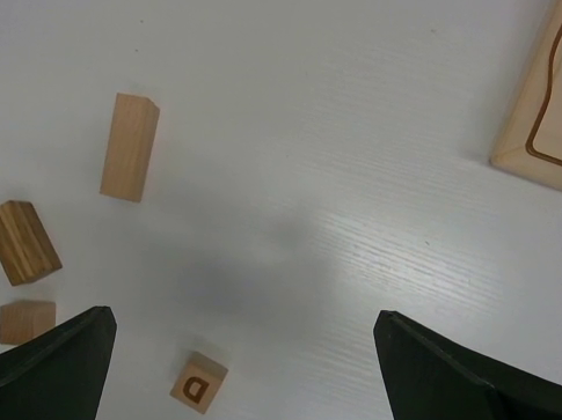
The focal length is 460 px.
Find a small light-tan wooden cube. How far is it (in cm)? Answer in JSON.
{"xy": [198, 383], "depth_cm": 33.2}
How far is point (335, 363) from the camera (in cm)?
34.8
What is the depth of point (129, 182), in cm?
33.0
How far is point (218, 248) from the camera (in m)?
0.35
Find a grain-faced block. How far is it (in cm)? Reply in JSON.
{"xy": [15, 231], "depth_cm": 33.9}
